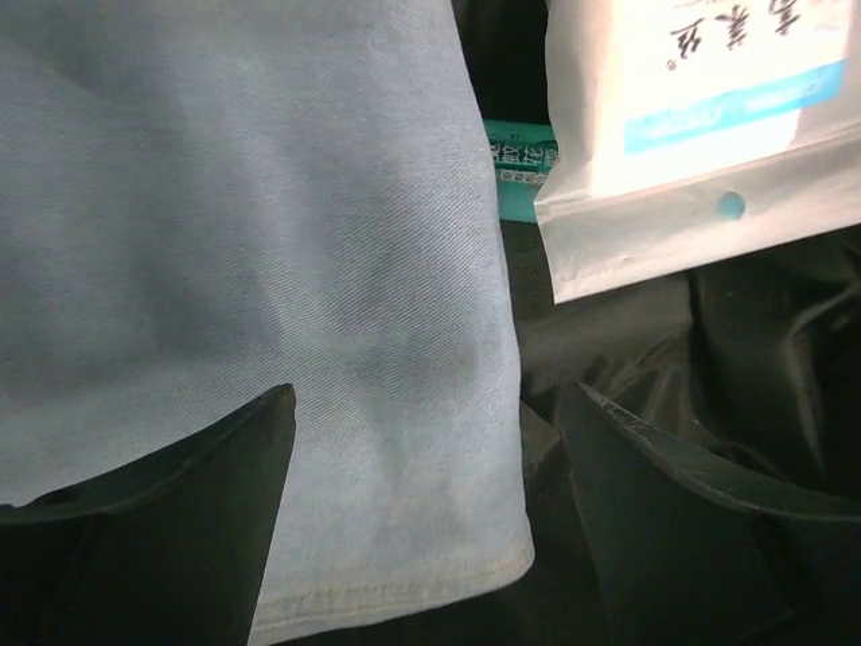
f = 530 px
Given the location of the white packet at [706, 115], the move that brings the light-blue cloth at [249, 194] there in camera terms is 0.130 meters right, 0.019 meters up and 0.013 meters back.
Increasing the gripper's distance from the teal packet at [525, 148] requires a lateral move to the left.
